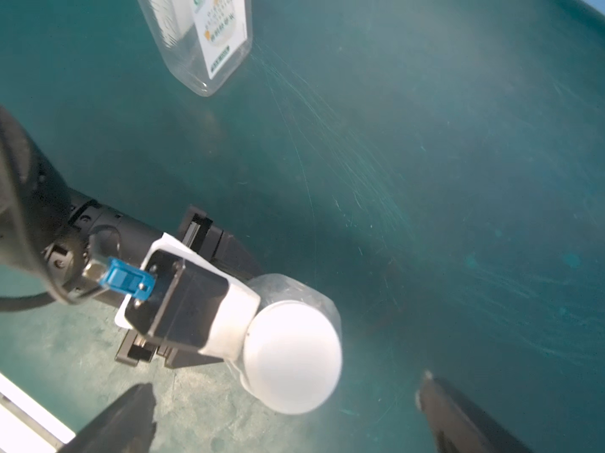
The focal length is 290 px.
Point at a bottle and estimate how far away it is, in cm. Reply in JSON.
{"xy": [201, 30], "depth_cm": 24.6}
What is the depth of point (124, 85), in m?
0.312
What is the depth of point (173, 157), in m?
0.303
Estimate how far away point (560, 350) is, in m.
0.304
